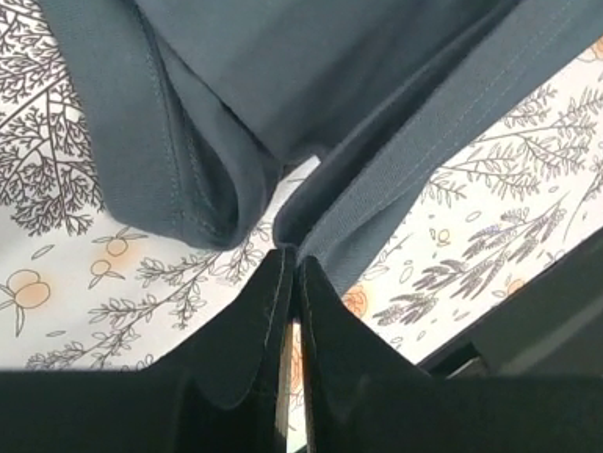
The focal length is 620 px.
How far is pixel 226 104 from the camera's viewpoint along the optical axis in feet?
0.586

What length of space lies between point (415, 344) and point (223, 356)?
0.739 feet

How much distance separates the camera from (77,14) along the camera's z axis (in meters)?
0.161

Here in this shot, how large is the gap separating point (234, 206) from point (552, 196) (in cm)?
17.3

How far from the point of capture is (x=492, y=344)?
32.7cm

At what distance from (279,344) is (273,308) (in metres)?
0.012

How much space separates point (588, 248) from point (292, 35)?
22.1cm

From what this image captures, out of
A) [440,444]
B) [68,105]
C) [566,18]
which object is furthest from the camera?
[566,18]

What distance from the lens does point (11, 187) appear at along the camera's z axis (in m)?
0.180

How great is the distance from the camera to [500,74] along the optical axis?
7.71 inches

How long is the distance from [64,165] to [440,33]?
127 mm

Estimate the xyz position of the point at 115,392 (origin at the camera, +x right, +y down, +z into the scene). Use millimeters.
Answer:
(-10, 9, 33)

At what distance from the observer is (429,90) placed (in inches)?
7.20

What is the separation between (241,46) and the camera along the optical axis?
0.175m

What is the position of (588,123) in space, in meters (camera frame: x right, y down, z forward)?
(0.131, -0.047, 0.279)

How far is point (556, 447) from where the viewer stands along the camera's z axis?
0.102 feet

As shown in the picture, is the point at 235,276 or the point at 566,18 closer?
the point at 566,18

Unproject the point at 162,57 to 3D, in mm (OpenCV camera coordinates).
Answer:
(-40, -48, 171)

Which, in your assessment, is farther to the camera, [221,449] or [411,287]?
[411,287]

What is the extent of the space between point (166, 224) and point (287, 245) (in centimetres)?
5.4

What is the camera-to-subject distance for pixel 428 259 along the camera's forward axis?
0.899ft

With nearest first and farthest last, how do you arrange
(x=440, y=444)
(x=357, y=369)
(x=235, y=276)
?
(x=440, y=444) → (x=357, y=369) → (x=235, y=276)

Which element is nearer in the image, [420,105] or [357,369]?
[357,369]
